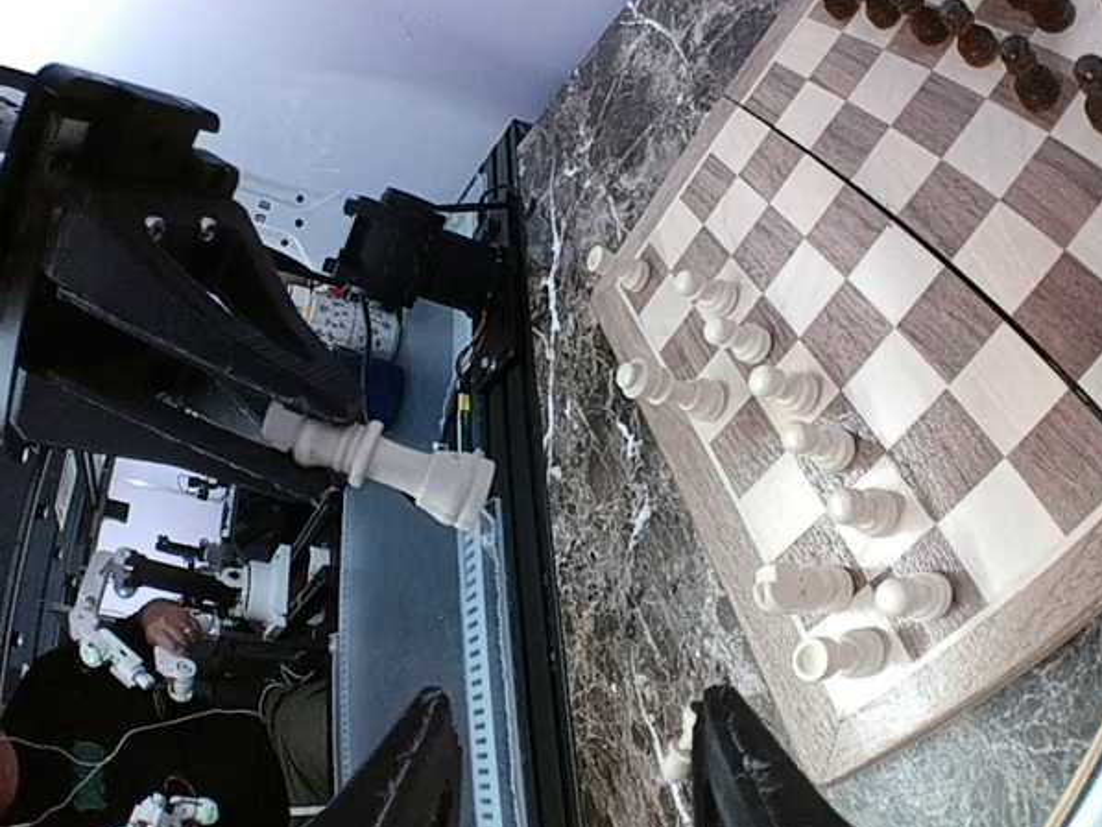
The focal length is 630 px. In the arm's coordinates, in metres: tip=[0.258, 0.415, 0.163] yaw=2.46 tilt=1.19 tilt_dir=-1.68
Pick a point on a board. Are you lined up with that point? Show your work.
Board: pixel (1036, 506)
Going straight down, the gripper lands at: (914, 673)
Offset right in the image ≈ 0.048 m
Offset up in the image ≈ 0.040 m
Image right, in the arm's axes = (cos(yaw), sin(yaw)) = (cos(2.46), sin(2.46)) = (-0.777, 0.630)
Image up, in the arm's axes = (-sin(yaw), cos(yaw)) = (-0.630, -0.777)
Move = offset right × image right + offset up × image up = 0.048 × (-0.777, 0.630) + 0.040 × (-0.630, -0.777) = (-0.062, -0.001) m
Goal = tip + move = (0.258, 0.415) + (-0.062, -0.001) = (0.196, 0.414) m
Distance to move = √((-0.062)² + (-0.001)²) = 0.062 m
Lined up (within 0.02 m)? 0.062 ≥ 0.02, so no
